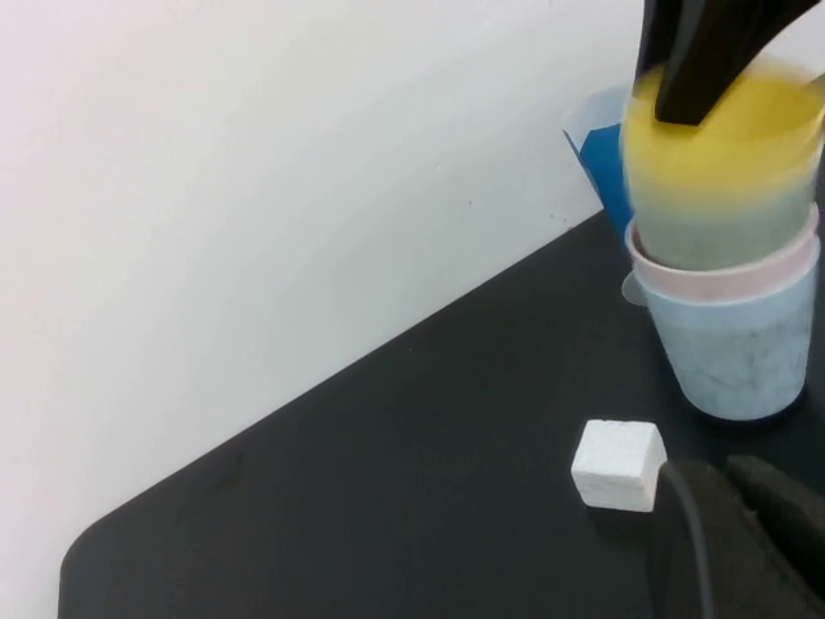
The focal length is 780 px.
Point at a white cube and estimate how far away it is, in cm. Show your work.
Pixel: (620, 454)
Opposite edges: (614, 509), (623, 422)
Apparent size = √((623 − 614)² + (509 − 422)²) = 87 px
True size ≈ 4.3 cm
Distance = focal length × true size / apparent size = 780 × 4.3 / 87 = 38.6 cm
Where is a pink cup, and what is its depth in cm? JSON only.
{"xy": [749, 280], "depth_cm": 32.9}
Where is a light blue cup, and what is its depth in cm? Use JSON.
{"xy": [737, 353], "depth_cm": 36.2}
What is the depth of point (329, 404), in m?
0.58
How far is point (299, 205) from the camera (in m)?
0.54
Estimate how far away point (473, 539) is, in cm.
40.9
